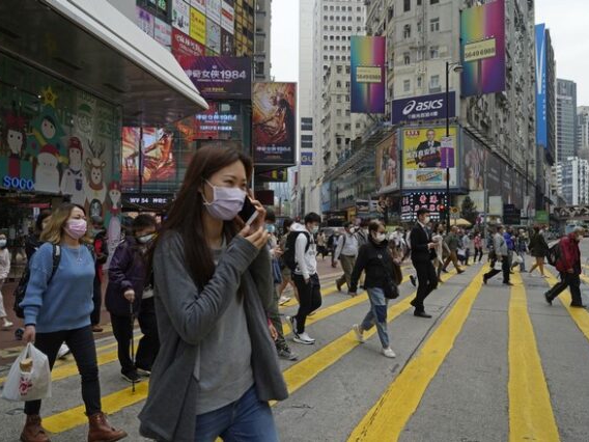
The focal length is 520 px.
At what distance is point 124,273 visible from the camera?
5139mm

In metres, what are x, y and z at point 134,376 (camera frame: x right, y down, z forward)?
(-1.59, 1.54, 5.13)

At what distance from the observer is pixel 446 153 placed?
2713 cm

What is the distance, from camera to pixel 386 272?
667 cm

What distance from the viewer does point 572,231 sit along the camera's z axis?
35.2ft

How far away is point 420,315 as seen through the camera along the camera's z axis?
9422 millimetres

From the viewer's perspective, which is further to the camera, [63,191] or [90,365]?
[63,191]

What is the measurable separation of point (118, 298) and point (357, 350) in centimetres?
322

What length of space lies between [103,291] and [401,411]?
10010 mm

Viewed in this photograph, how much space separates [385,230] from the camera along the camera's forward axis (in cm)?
696

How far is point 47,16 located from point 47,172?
4216mm

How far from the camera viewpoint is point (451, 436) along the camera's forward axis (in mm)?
3982

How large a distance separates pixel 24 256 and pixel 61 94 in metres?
8.25

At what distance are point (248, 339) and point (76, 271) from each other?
221 cm

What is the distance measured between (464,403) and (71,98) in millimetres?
11034

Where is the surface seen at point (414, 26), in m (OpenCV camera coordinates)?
(13.25, -21.52, 57.84)

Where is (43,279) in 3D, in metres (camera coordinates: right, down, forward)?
(-1.74, 0.40, 3.56)

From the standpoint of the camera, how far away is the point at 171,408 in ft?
5.95

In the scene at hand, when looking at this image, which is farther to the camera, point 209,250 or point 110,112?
point 110,112

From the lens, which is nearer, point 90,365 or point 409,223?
point 90,365

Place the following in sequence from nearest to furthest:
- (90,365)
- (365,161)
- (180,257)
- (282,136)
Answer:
(180,257) < (90,365) < (282,136) < (365,161)

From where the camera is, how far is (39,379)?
3335 mm

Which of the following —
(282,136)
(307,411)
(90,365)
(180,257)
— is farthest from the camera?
(282,136)
